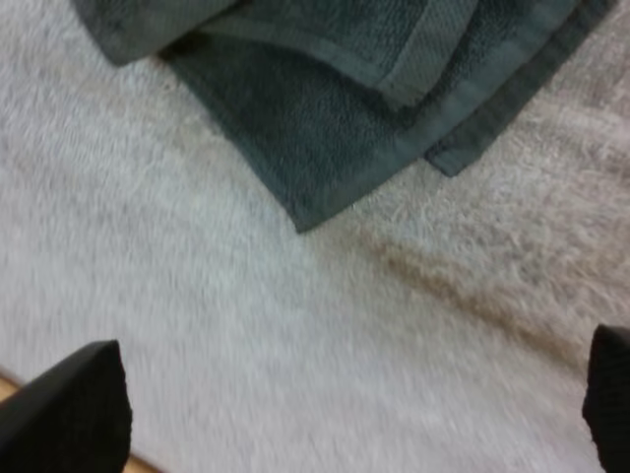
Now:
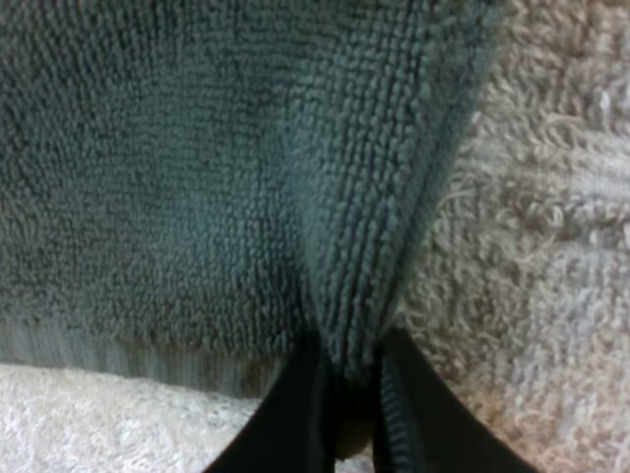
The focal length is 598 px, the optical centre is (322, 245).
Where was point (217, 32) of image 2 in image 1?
out of view
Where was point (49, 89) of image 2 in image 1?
out of view
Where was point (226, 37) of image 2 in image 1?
out of view
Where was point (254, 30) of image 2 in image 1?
out of view
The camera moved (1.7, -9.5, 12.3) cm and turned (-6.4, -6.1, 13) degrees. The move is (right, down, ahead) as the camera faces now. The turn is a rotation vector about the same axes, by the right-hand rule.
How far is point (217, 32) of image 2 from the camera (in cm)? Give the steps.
In image 1: out of view, so can't triangulate
Depth by eye ≈ 12.7 cm
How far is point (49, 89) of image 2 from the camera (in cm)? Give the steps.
In image 1: out of view, so can't triangulate
Depth by eye ≈ 14.0 cm
